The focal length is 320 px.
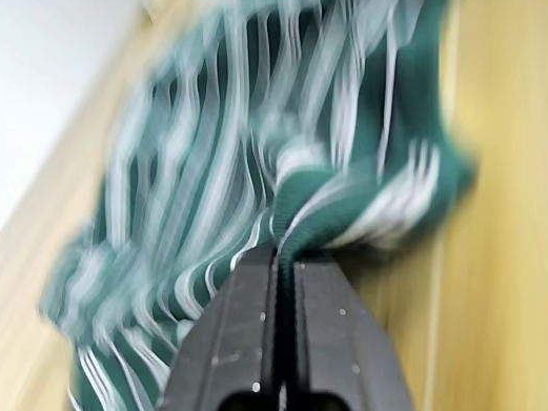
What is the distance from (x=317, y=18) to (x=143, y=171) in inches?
6.99

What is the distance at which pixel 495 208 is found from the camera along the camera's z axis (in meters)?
0.100

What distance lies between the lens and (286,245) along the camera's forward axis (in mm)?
81

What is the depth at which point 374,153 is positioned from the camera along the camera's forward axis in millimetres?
125

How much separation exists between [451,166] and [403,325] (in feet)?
0.182

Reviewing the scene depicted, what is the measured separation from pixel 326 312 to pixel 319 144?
0.098 metres

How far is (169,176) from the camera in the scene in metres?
0.244

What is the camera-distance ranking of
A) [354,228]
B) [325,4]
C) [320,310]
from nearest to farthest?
[320,310]
[354,228]
[325,4]

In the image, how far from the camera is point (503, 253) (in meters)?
0.092

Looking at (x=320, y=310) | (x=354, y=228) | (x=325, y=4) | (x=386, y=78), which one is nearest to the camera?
(x=320, y=310)

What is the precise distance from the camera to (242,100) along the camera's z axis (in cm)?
22.2

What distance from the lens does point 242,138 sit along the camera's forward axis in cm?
20.3

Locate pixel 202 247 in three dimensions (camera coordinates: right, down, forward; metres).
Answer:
(-0.039, 0.023, 0.176)

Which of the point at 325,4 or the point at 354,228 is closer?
the point at 354,228

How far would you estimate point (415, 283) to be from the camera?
0.342ft

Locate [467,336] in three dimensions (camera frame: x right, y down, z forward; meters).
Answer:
(0.055, 0.037, 0.089)

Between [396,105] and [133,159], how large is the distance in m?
0.239

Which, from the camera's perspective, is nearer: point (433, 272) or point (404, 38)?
point (433, 272)

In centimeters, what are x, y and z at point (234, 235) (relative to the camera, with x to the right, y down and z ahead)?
(-2.0, 1.6, 16.2)

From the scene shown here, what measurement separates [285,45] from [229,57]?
0.164 feet

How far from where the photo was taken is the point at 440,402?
8.6 cm

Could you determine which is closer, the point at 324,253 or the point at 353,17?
the point at 324,253

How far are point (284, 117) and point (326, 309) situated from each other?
0.457 ft
